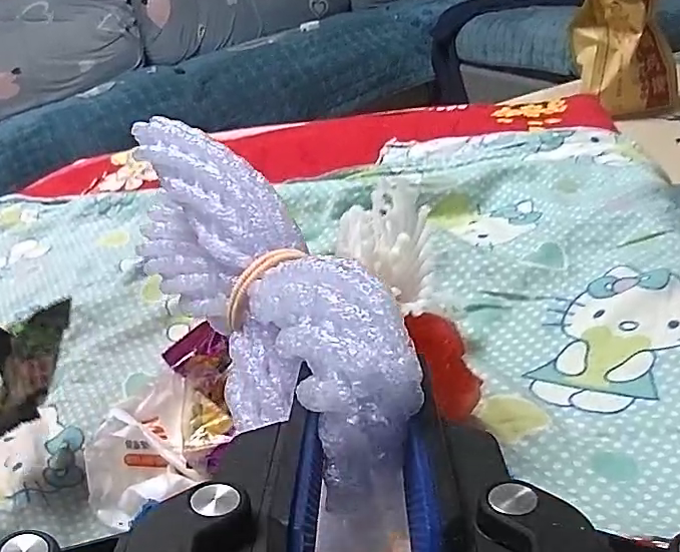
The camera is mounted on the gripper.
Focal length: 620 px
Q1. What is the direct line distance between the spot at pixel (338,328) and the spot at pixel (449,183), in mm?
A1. approx. 382 millimetres

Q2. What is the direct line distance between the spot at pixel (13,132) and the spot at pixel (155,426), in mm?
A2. approx. 1989 millimetres

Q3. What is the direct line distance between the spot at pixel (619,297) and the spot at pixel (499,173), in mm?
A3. approx. 176 millimetres

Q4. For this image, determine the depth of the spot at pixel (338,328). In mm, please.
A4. approx. 108 millimetres

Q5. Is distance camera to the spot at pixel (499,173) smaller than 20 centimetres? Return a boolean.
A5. false

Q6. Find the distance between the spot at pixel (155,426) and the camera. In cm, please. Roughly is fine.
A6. approx. 27 centimetres

